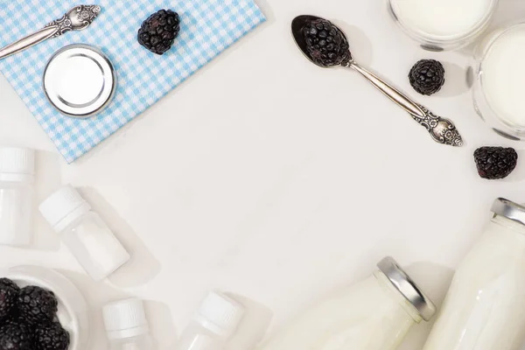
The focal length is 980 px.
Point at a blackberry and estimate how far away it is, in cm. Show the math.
Position in the image: (326, 43)
Opposite edges: (307, 23), (344, 62)
Apparent size = sqrt((344 - 307)^2 + (62 - 23)^2) = 54 px
True size ≈ 3.4 cm
Distance = focal length * true size / apparent size = 980 * 3.4 / 54 = 61.7 cm
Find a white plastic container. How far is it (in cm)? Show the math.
Position in the image: (84, 233)
Opposite edges: (52, 194), (115, 270)
Apparent size = sqrt((115 - 52)^2 + (270 - 194)^2) = 99 px
True size ≈ 6.2 cm
Distance = focal length * true size / apparent size = 980 * 6.2 / 99 = 61.4 cm
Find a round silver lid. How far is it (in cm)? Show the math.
Position in the image: (80, 80)
Opposite edges: (63, 47), (95, 114)
Apparent size = sqrt((95 - 63)^2 + (114 - 47)^2) = 74 px
True size ≈ 4.7 cm
Distance = focal length * true size / apparent size = 980 * 4.7 / 74 = 62.2 cm
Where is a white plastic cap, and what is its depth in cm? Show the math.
Position in the image: (220, 314)
Opposite edges: (199, 308), (240, 321)
Apparent size = sqrt((240 - 199)^2 + (321 - 308)^2) = 43 px
True size ≈ 2.7 cm
Distance = focal length * true size / apparent size = 980 * 2.7 / 43 = 61.5 cm
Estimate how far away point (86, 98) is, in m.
0.624
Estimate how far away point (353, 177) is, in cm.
64.5
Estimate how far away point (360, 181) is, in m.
0.645
